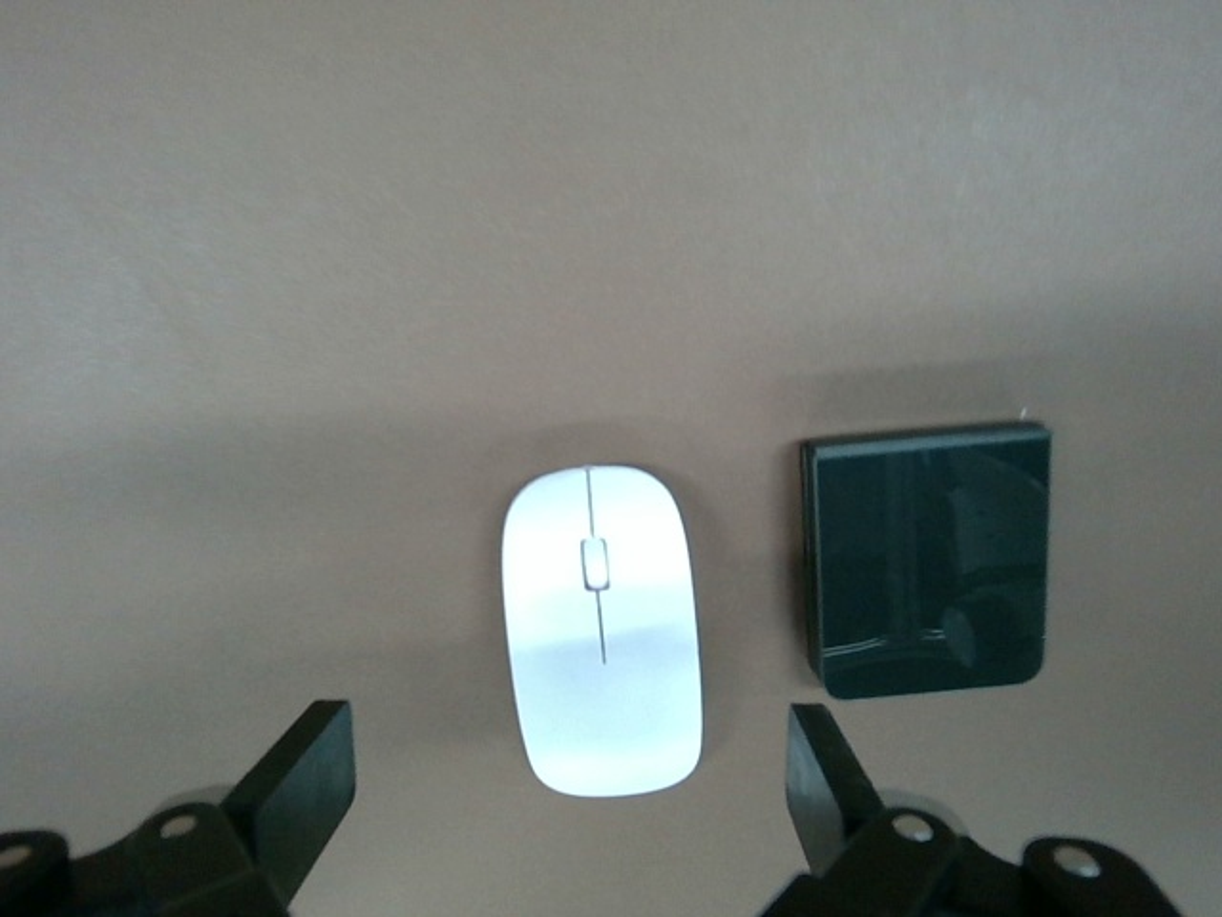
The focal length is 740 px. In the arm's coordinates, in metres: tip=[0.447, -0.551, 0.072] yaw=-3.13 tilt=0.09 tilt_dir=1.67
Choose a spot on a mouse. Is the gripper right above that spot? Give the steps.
Mouse: pixel (598, 631)
Going straight down, the gripper lands at: (580, 641)
Gap right in the image: about 0.005 m
Gap up in the image: about 0.003 m
Image right, in the arm's axes = (cos(yaw), sin(yaw)) = (cos(-3.13), sin(-3.13)) = (-1.000, -0.012)
Image up, in the arm's axes = (-sin(yaw), cos(yaw)) = (0.012, -1.000)
Move = gap right * image right + gap up * image up = 0.005 * (-1.000, -0.012) + 0.003 * (0.012, -1.000) = (-0.005, -0.003) m
Target = tip + move = (0.447, -0.551) + (-0.005, -0.003) = (0.442, -0.554) m
Distance to move = sqrt((-0.005)^2 + (-0.003)^2) = 0.006 m
Lined up (within 0.02 m)? 0.006 < 0.02, so yes
